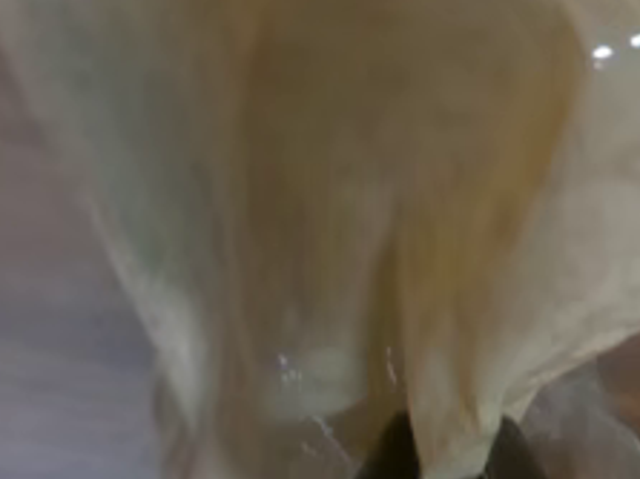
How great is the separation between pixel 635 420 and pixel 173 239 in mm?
118

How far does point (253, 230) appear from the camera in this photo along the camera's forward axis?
19.0 cm

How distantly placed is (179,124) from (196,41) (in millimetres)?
17

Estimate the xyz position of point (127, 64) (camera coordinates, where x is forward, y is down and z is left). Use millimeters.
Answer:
(183, -34, 36)

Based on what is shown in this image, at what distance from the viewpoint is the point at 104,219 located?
0.20m

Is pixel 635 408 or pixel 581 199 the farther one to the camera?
pixel 635 408

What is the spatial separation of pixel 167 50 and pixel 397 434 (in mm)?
115

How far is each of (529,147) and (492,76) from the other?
1.7 centimetres

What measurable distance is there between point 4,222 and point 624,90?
13.1 centimetres

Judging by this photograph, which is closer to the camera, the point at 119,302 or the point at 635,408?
the point at 119,302

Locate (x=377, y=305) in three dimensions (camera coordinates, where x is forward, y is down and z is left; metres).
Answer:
(0.194, 0.013, -0.012)

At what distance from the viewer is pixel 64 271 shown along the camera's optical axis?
8.02 inches

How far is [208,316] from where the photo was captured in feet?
0.63

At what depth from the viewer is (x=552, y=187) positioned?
0.20 m

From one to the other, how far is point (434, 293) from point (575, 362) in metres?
0.04

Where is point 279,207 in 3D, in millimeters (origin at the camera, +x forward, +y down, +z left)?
(190, -7, 7)

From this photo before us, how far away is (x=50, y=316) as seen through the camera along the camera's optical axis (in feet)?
0.68

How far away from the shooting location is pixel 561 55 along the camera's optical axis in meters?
0.19

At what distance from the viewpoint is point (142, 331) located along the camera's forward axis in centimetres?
19.9

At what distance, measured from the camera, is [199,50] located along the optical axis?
18.4cm

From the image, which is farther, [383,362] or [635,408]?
[635,408]
